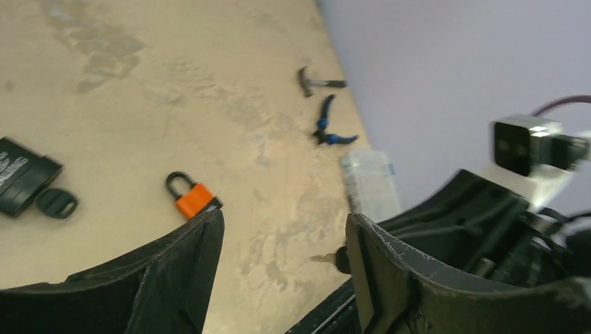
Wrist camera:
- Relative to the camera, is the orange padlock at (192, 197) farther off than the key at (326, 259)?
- No.
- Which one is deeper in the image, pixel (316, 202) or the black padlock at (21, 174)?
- Pixel (316, 202).
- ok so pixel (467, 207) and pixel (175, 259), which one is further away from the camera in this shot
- Pixel (467, 207).
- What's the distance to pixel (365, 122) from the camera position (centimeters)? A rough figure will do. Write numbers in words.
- Seventy-nine centimetres.
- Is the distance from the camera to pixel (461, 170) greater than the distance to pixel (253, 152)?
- No.
